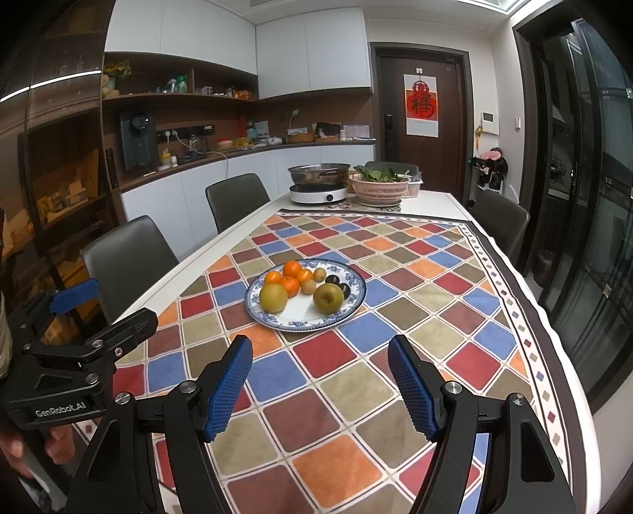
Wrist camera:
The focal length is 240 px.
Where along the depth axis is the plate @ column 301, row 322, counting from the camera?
367 millimetres

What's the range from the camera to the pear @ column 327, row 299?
374 millimetres

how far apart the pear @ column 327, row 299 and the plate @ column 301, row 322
55 millimetres

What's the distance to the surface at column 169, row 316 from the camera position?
405 millimetres

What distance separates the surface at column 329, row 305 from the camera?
374 millimetres

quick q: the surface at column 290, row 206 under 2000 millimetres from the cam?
Yes

